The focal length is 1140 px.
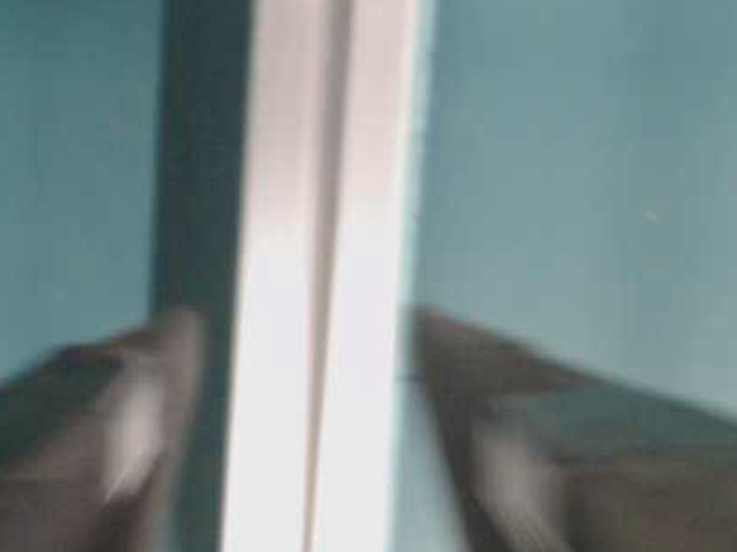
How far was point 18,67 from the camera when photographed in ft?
0.821

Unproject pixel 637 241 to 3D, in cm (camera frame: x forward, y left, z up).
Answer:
(26.1, -6.0, 0.8)

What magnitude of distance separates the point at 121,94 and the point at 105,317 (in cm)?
5.1

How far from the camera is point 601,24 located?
254 millimetres

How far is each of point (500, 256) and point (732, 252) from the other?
5.3 centimetres

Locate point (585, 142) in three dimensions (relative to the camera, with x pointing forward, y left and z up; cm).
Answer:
(25.6, -4.8, 2.9)

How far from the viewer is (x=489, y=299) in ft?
0.862

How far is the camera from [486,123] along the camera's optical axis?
0.255 m

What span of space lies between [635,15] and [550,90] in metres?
0.025

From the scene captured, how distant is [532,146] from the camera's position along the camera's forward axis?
0.839ft

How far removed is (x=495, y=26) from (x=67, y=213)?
0.104 metres

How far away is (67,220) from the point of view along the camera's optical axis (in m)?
0.256

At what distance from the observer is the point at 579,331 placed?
10.39 inches

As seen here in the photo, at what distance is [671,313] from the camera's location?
26.5 cm

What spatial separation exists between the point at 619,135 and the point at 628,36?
0.071 feet

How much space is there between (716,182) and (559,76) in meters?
0.043

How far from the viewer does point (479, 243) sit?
0.855 ft

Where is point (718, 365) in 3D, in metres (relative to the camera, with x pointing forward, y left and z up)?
(0.267, -0.080, -0.021)
